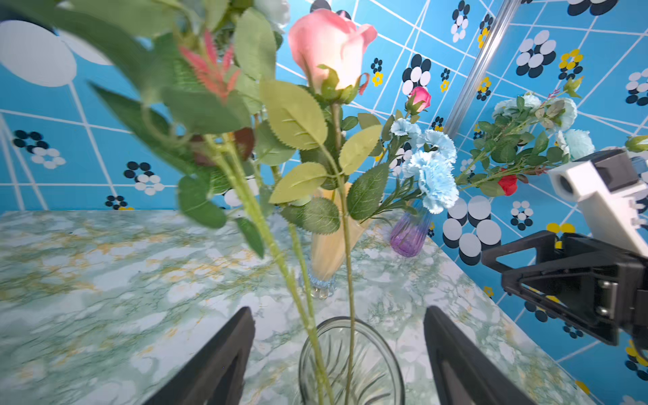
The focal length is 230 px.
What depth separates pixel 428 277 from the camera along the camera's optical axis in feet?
2.227

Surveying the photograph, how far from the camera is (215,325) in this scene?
399 mm

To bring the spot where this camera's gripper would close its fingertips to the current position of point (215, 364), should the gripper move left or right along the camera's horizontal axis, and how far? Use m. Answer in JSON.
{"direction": "left", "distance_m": 0.036}

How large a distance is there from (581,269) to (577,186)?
70 mm

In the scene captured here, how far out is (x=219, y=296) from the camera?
443mm

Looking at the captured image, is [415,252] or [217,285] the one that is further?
[415,252]

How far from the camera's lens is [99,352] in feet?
1.064

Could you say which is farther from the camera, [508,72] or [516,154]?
[508,72]

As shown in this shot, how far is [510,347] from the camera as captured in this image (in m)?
0.552

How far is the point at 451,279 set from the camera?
70.8 cm

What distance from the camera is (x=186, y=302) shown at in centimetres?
41.5

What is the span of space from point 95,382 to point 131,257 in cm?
21.1

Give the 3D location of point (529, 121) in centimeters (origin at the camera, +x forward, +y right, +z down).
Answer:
(54.3, 46.5, -15.4)

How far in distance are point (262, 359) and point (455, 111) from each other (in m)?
0.905

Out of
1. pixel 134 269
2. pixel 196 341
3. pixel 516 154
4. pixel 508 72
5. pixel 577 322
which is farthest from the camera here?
pixel 508 72

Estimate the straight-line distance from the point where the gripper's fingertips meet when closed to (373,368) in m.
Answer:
0.184

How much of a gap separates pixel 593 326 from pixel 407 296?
0.440 metres

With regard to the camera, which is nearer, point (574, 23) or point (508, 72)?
point (574, 23)

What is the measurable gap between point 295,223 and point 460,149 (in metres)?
0.852

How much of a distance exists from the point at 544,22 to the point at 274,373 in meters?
1.055

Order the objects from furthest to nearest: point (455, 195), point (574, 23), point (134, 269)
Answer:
point (574, 23) > point (134, 269) > point (455, 195)

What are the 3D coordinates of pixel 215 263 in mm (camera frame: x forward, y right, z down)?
(501, -265, 152)

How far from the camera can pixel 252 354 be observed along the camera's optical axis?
0.380 metres

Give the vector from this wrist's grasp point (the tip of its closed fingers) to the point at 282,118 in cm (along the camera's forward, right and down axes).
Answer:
(5.0, -3.4, -9.4)

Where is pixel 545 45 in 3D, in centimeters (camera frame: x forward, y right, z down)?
(64.9, 60.4, -38.9)

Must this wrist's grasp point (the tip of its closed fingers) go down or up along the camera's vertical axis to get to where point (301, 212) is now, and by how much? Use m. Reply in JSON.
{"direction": "up", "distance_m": 0.033}

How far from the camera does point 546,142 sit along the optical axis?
513 millimetres
